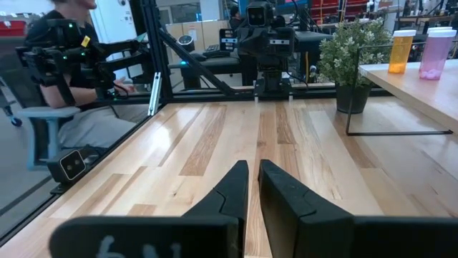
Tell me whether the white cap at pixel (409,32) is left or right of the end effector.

Right.

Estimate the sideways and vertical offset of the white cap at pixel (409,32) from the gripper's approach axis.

Right: 25 cm / up: 7 cm.

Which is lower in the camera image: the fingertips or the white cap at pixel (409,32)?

The fingertips.

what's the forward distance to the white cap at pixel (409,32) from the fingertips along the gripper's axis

Approx. 27 cm.

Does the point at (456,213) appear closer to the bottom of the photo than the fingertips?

Yes.

